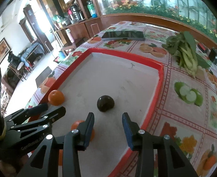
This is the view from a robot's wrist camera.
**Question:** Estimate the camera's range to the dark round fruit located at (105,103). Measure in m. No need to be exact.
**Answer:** Roughly 0.13 metres

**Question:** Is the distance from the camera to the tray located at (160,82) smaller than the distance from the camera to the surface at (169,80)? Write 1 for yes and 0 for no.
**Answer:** 1

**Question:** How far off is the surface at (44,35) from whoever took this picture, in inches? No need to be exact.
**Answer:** Roughly 87 inches

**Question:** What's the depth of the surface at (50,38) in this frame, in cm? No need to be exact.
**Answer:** Roughly 291 centimetres

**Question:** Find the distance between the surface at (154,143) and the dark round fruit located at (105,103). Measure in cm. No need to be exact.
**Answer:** Roughly 9 centimetres

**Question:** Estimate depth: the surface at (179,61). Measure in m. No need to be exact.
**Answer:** Roughly 0.17 metres

